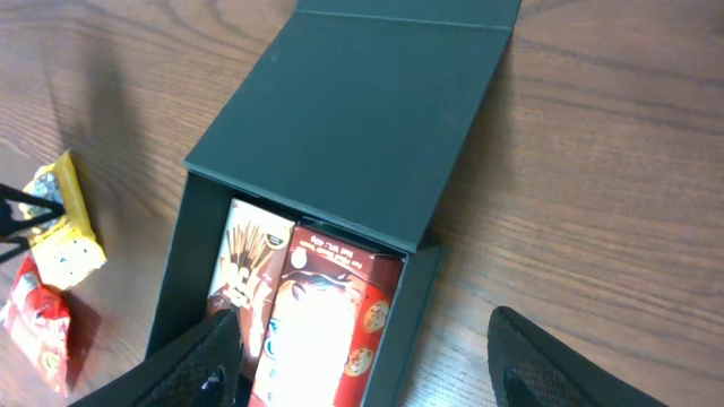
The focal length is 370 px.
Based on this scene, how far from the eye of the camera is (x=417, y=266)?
23.2cm

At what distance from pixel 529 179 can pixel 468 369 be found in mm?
146

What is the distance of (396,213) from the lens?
0.221 m

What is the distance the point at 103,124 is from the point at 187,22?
0.615 ft

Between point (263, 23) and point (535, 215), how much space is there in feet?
1.034

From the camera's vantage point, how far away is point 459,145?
232mm

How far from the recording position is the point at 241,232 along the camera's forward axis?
334 millimetres

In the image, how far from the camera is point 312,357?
23.1cm

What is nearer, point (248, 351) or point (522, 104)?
point (522, 104)

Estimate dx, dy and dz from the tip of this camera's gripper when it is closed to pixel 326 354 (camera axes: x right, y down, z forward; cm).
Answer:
(-2.0, 6.0, 13.3)

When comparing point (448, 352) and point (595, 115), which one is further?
point (448, 352)

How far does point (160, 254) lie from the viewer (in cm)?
42.4

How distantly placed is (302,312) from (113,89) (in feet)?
1.426

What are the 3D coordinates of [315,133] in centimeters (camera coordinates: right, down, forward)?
(-3.2, -5.0, 27.0)

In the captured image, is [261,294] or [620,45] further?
[261,294]

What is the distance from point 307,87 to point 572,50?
0.195m

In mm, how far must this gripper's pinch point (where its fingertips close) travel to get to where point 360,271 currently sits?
128

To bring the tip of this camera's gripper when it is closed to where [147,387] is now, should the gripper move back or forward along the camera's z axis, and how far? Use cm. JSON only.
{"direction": "back", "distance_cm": 3.7}

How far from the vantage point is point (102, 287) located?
468mm

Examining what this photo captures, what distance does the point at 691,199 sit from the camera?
219 millimetres

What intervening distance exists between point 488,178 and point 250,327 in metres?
0.237

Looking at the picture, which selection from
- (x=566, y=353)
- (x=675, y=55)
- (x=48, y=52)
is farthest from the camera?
(x=48, y=52)

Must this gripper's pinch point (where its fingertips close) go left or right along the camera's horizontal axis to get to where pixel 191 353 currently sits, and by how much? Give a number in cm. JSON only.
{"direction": "left", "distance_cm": 3.2}

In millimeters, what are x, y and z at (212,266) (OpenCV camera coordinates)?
(-138, 61, 344)

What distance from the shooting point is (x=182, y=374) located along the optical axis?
6.6 cm

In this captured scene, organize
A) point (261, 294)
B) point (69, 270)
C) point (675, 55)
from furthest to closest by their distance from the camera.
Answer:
point (69, 270) > point (261, 294) > point (675, 55)

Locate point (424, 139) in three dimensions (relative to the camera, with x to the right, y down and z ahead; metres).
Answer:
(0.044, -0.041, 0.241)
